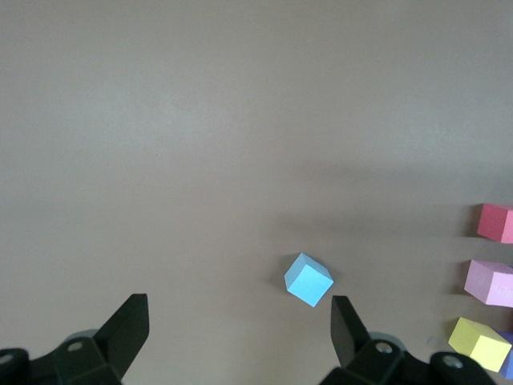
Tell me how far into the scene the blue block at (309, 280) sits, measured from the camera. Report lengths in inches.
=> 21.5 in
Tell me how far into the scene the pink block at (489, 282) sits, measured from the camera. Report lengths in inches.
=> 21.7 in
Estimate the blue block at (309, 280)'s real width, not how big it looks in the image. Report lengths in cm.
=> 7.9 cm
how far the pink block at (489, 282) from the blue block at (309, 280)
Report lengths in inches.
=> 12.8 in
